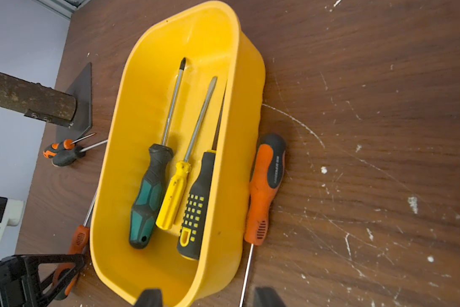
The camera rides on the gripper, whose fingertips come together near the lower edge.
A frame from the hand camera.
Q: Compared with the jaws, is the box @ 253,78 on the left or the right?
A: right
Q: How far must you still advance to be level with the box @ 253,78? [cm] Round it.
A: 18 cm
